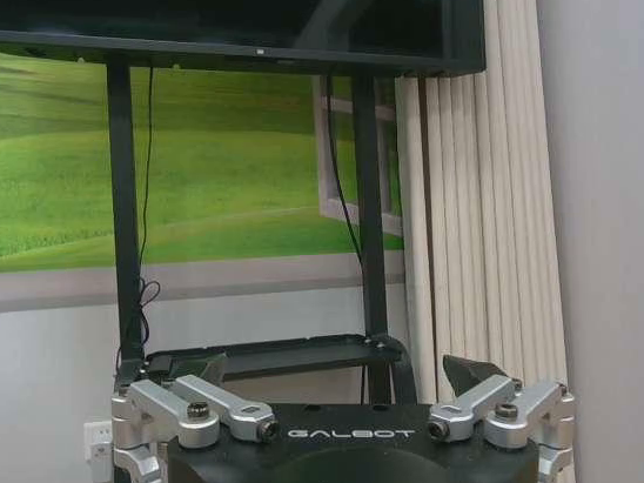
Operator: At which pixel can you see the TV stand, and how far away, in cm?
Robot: (125,208), 88.9 centimetres
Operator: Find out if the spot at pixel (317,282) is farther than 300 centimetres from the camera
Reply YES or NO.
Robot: NO
